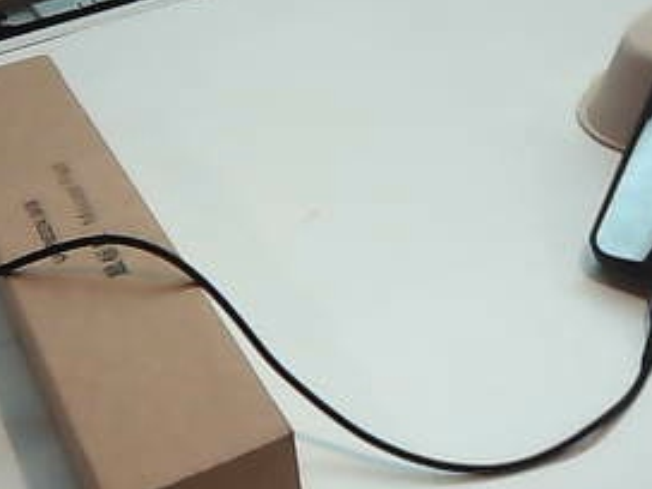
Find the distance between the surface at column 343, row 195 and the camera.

57.0cm

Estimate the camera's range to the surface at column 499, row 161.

58.9cm

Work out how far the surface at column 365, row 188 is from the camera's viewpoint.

57.3cm

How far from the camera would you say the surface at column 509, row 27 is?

69.9cm

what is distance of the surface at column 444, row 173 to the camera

58.1cm

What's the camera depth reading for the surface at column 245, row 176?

58.4cm

